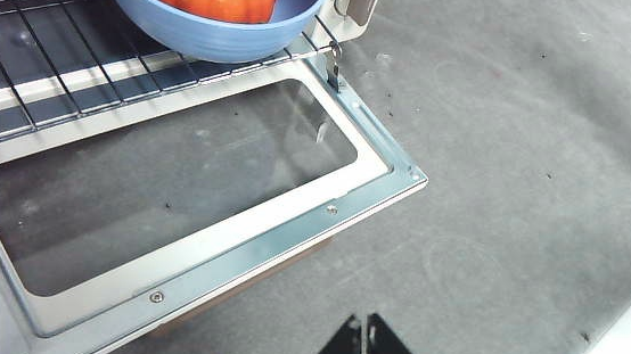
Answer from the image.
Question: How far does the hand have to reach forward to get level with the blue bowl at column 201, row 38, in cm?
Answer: 19.3 cm.

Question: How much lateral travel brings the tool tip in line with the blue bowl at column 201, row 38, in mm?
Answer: Left by 91 mm.

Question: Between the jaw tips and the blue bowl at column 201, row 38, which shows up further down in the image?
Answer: The jaw tips.

